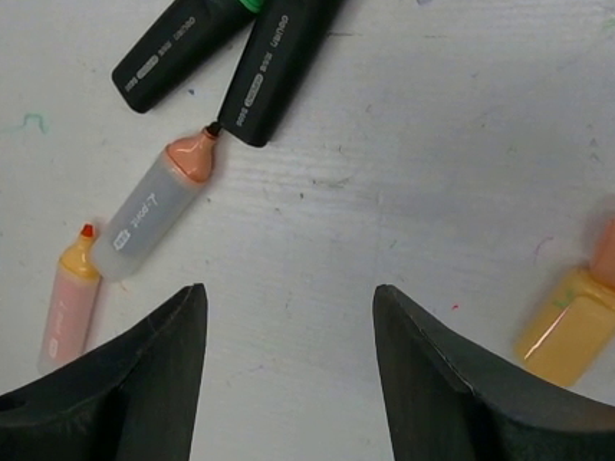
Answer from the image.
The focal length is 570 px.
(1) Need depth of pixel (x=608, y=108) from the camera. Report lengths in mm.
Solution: 183 millimeters
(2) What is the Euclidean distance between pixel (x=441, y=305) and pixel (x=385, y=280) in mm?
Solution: 24 millimeters
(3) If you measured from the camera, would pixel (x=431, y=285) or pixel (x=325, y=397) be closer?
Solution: pixel (x=431, y=285)
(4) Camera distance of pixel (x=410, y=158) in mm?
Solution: 213 millimeters
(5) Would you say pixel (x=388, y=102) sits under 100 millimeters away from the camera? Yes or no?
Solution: no
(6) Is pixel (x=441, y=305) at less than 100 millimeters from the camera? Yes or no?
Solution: no
